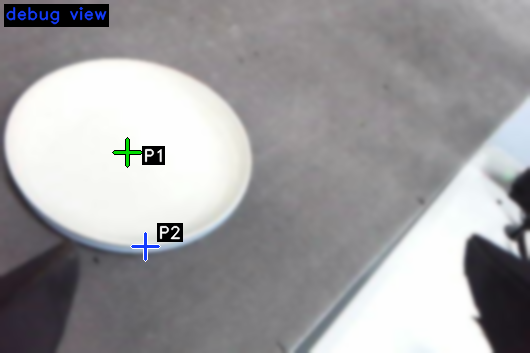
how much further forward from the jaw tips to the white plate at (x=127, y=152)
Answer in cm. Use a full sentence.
Along the gripper's pointing direction, the white plate at (x=127, y=152) lies ahead of the fingertips by 33.4 centimetres.
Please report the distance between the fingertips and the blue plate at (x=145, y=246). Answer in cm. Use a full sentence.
From the end effector fingertips to the blue plate at (x=145, y=246) it is 31.3 centimetres.
